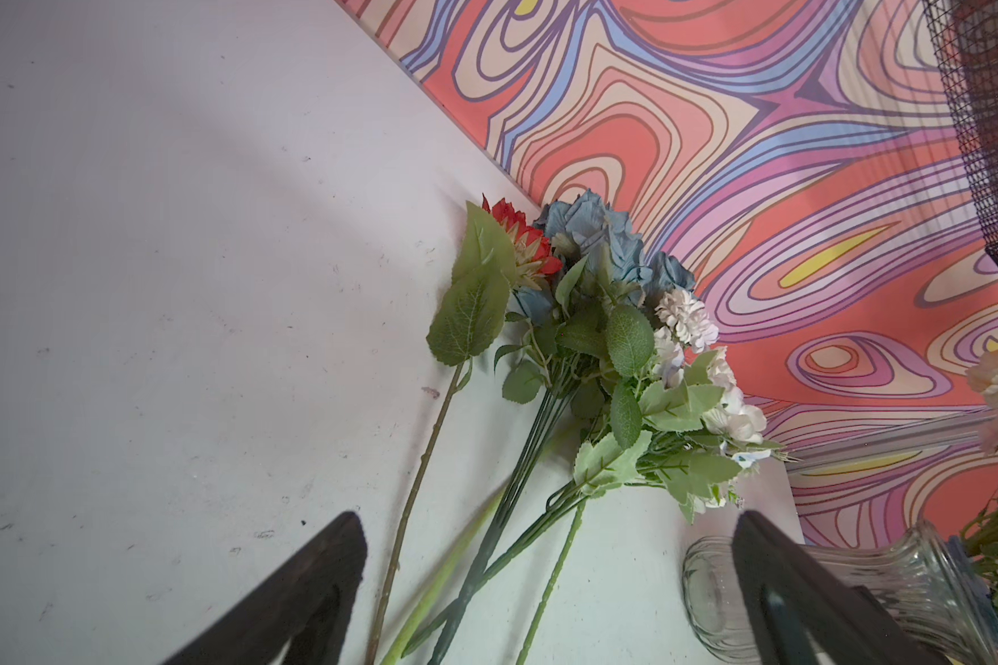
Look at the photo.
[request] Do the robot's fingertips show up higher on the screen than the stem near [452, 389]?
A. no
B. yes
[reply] A
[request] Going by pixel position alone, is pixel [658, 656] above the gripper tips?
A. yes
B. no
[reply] B
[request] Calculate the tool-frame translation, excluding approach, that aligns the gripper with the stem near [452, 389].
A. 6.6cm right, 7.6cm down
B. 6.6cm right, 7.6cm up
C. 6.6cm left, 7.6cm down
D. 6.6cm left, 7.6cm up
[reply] C
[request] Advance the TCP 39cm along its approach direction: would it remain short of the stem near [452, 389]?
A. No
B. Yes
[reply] A
